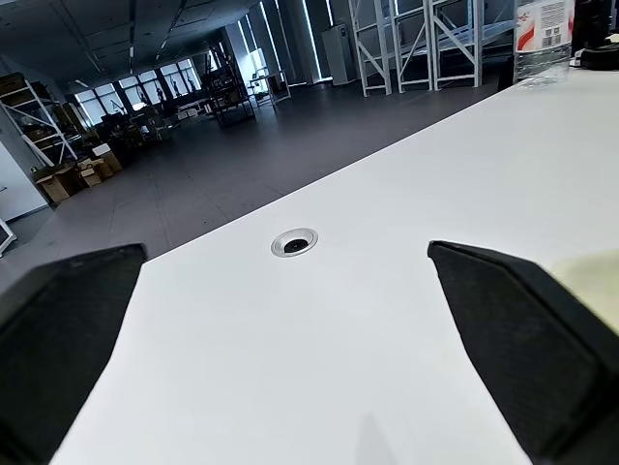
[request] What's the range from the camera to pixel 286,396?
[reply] 0.213 metres.
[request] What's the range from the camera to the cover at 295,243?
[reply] 0.372 metres.
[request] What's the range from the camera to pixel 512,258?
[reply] 0.067 metres.
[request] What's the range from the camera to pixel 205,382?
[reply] 0.239 metres.
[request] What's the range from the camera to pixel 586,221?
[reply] 0.270 metres.
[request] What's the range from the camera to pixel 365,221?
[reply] 0.371 metres.
